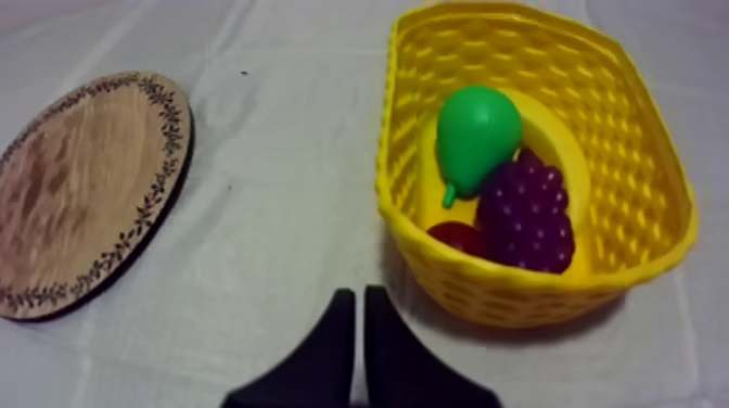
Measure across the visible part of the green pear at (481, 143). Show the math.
True span ~ 6.2 cm
Endpoints: (436, 149), (521, 139)
Span in the image = sqrt((521 - 436)**2 + (149 - 139)**2) = 86 px
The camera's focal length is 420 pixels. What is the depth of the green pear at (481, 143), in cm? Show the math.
Distance from the camera = focal length * true span / span in the image = 420 * 6.2 / 86 = 30.3 cm
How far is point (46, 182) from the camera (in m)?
0.343
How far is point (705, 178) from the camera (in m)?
0.318
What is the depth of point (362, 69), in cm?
40.2
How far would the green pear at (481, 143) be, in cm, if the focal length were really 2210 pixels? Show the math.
Distance from the camera = focal length * true span / span in the image = 2210 * 6.2 / 86 = 159.3 cm
